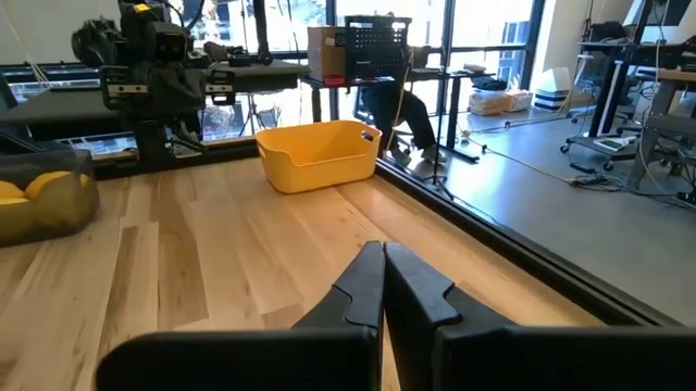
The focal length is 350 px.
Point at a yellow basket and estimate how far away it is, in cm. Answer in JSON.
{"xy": [312, 150], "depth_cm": 68.7}
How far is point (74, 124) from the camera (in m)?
0.866
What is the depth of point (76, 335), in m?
0.308
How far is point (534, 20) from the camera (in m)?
4.605
